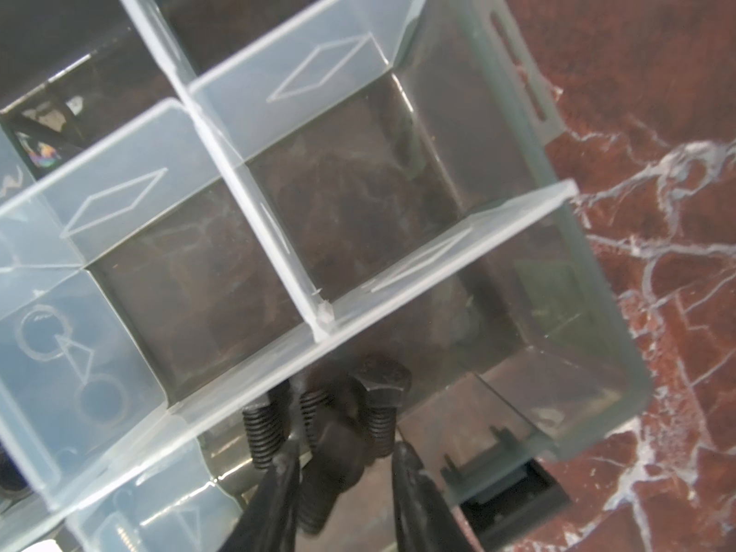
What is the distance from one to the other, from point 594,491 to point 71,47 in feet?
0.916

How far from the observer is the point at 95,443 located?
0.083m

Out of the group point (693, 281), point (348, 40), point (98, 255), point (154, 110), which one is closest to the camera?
point (154, 110)

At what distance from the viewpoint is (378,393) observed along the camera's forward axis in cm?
11.4

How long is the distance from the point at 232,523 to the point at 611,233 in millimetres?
198

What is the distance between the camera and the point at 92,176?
71 mm

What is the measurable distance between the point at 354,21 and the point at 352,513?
0.172 m

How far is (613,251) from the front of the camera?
0.489 feet

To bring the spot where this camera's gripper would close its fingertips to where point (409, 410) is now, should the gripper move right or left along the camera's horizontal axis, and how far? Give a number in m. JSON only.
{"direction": "right", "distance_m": 0.027}

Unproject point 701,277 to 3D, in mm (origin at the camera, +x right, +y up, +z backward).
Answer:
(151, 0, -156)

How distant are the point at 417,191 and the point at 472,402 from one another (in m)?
0.082

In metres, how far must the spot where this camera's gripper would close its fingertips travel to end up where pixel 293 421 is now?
0.042

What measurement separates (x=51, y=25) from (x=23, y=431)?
119 millimetres

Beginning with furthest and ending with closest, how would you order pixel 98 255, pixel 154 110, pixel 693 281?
pixel 693 281
pixel 98 255
pixel 154 110

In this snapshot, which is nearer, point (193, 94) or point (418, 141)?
point (193, 94)

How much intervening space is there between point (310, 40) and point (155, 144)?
4.6 centimetres

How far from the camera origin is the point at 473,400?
126mm

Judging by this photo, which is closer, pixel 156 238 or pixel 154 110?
pixel 154 110

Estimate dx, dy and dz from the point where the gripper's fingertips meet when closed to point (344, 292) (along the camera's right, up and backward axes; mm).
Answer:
(-1, 44, -36)

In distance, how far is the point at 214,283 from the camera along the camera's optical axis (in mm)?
123

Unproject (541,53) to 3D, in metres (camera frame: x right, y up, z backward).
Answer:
(0.073, 0.088, -0.139)

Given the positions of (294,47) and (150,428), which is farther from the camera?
(150,428)

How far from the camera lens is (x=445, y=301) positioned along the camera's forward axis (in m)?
0.137

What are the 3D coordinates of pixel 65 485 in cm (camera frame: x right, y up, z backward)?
(-7.5, -4.8, -7.0)

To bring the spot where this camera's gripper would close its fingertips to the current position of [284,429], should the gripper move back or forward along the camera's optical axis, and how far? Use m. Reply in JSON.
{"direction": "forward", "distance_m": 0.028}

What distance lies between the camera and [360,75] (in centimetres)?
11.4

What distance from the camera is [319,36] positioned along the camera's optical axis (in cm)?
7.8
